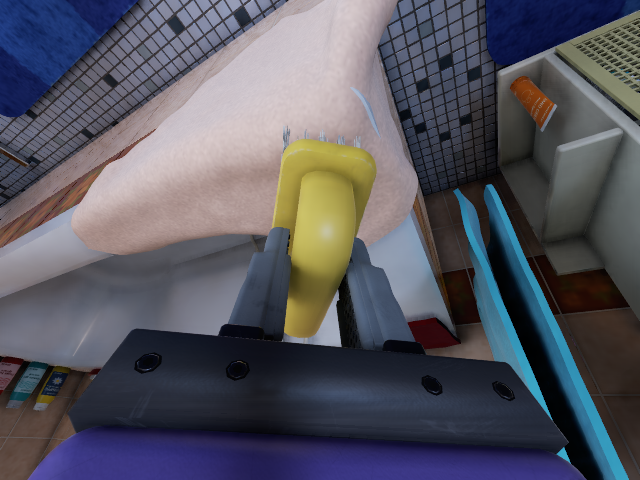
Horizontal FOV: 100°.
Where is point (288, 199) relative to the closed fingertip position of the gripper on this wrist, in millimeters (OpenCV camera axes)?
(-14, -30, -6)

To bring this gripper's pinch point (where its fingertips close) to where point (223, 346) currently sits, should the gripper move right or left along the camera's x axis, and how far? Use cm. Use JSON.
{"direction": "left", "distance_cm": 1.9}

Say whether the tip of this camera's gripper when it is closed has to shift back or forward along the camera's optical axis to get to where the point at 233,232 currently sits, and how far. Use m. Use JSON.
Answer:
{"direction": "forward", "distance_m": 0.182}

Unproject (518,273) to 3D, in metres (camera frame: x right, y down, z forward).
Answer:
(0.206, 0.035, 0.278)

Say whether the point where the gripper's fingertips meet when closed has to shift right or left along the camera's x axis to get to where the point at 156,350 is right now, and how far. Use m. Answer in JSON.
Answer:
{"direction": "left", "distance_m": 0.031}

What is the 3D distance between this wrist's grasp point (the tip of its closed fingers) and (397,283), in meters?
0.31

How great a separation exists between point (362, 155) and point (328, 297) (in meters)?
0.07

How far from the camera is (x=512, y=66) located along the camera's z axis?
0.56 metres

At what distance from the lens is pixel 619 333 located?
1.763ft

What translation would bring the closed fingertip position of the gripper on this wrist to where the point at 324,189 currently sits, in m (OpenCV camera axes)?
(0.005, -0.030, -0.034)

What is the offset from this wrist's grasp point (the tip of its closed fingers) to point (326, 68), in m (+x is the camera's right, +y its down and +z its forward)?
(0.008, -0.137, 0.049)

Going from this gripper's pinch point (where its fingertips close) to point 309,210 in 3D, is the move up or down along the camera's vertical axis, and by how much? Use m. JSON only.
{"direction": "up", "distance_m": 0.020}

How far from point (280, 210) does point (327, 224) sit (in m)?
0.05

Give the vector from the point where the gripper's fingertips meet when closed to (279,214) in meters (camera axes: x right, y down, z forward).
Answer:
(-0.020, -0.023, 0.004)

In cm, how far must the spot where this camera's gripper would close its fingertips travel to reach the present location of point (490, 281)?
21.4

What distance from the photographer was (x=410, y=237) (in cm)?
33.3

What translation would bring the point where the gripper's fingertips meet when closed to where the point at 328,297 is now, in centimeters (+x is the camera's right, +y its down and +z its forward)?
(0.8, 2.1, -1.7)

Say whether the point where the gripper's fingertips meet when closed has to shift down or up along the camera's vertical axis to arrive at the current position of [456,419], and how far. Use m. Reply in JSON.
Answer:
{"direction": "down", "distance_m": 0.029}

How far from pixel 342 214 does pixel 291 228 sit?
6.0 cm

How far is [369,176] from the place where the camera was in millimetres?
133
